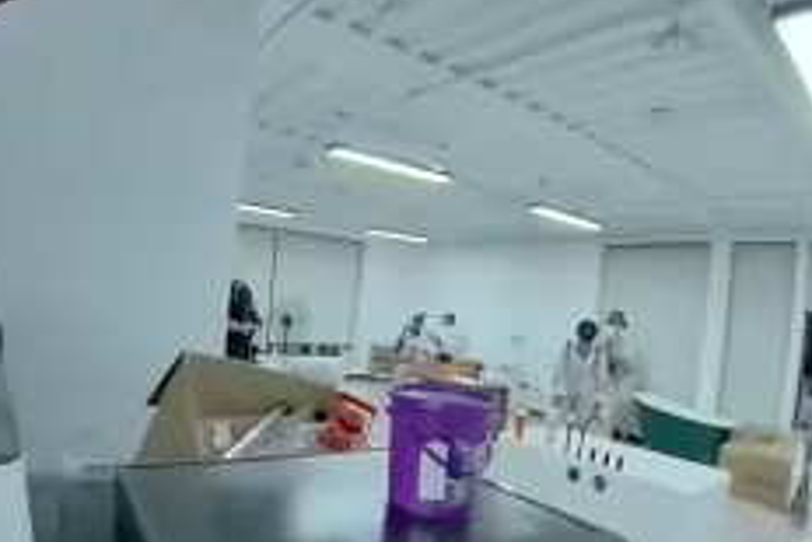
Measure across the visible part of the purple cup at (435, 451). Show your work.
True span ≈ 14.6 cm
Edges: (390, 451), (491, 451)
Span in pixels = 491 - 390 = 101 px
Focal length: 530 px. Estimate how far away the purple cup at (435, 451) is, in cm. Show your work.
Depth = focal length · true span / span in pixels = 530 · 14.6 / 101 = 76.6 cm
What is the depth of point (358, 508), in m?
0.75
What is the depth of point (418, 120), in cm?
373.7
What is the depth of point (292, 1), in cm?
198.7
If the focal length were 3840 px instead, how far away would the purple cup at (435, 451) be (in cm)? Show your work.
Depth = focal length · true span / span in pixels = 3840 · 14.6 / 101 = 555.1 cm
